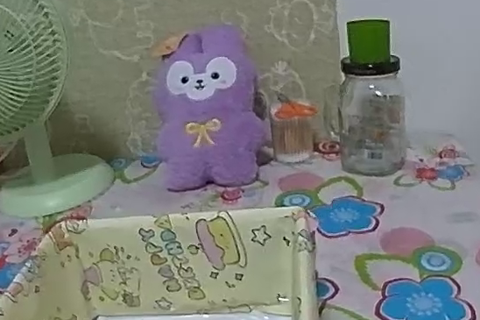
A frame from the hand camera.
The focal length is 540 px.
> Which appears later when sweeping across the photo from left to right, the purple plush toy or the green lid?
the green lid
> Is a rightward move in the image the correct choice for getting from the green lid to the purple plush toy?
no
